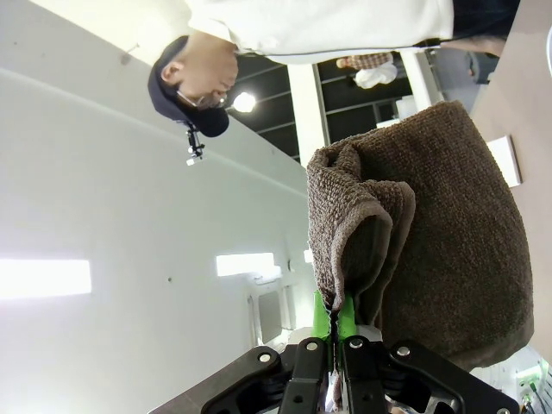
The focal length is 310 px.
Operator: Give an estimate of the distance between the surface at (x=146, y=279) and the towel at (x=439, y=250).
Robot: Around 1.96m.
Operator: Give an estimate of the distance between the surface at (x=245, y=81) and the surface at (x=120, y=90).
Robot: Around 4.83m.
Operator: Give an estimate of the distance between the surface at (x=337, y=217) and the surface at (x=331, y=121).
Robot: Around 6.69m.
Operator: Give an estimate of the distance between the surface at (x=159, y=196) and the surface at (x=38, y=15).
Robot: Around 1.54m.
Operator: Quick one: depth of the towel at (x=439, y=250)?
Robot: Around 0.14m.
